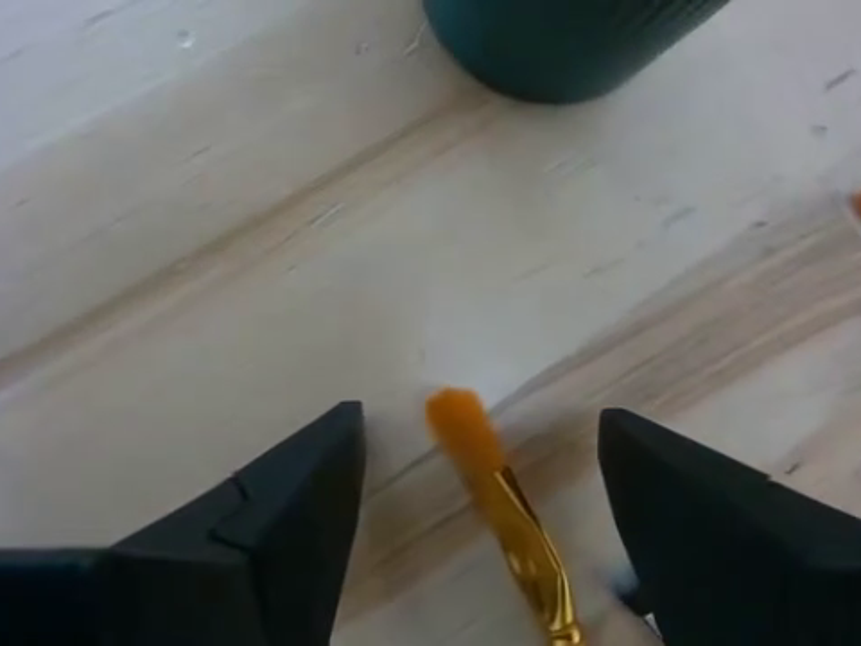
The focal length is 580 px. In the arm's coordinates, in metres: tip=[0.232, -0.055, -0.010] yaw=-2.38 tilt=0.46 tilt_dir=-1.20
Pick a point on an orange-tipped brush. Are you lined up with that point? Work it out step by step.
Orange-tipped brush: pixel (458, 419)
Where the gripper would land: (484, 428)
Offset right in the image: about -0.006 m
Offset up in the image: about 0.003 m
Image right, in the arm's axes = (cos(yaw), sin(yaw)) = (cos(-2.38), sin(-2.38)) = (-0.724, -0.690)
Image up, in the arm's axes = (-sin(yaw), cos(yaw)) = (0.690, -0.724)
Move = offset right * image right + offset up * image up = -0.006 * (-0.724, -0.690) + 0.003 * (0.690, -0.724) = (0.006, 0.002) m
Goal = tip + move = (0.232, -0.055) + (0.006, 0.002) = (0.238, -0.053) m
Distance to move = sqrt(0.006^2 + 0.002^2) = 0.006 m
Lined up (within 0.02 m)? 0.006 < 0.02, so yes
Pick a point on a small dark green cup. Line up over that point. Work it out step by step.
Small dark green cup: pixel (551, 51)
Where the gripper would land: (484, 428)
Offset right in the image: about 0.006 m
Offset up in the image: about 0.063 m
Image right, in the arm's axes = (cos(yaw), sin(yaw)) = (cos(-2.38), sin(-2.38)) = (-0.724, -0.690)
Image up, in the arm's axes = (-sin(yaw), cos(yaw)) = (0.690, -0.724)
Move = offset right * image right + offset up * image up = 0.006 * (-0.724, -0.690) + 0.063 * (0.690, -0.724) = (0.039, -0.050) m
Goal = tip + move = (0.232, -0.055) + (0.039, -0.050) = (0.271, -0.105) m
Distance to move = sqrt(0.039^2 + (-0.050)^2) = 0.063 m
Already lined up (within 0.02 m)? 0.063 >= 0.02, so no
